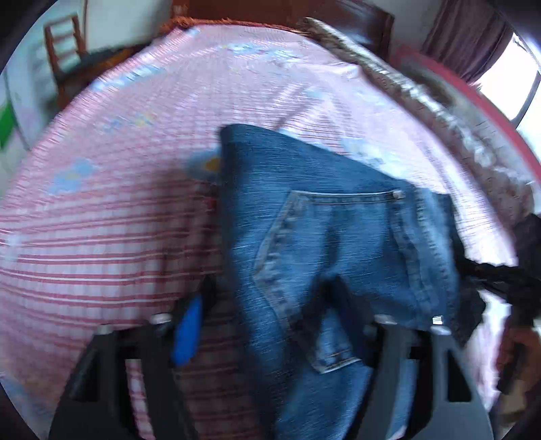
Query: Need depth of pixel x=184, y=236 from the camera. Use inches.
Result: around 5 inches
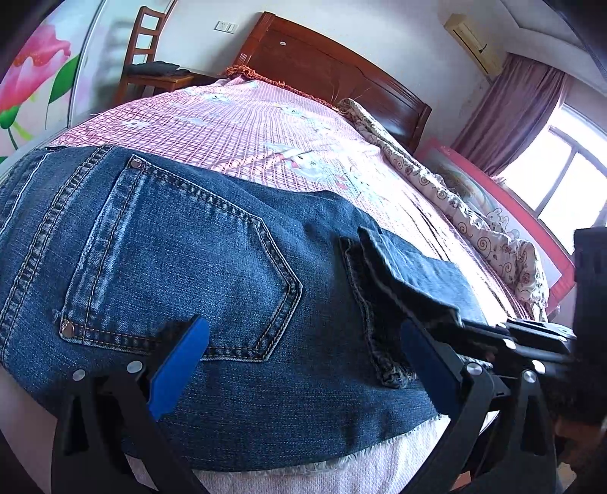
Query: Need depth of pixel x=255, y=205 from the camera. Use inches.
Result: around 7 inches
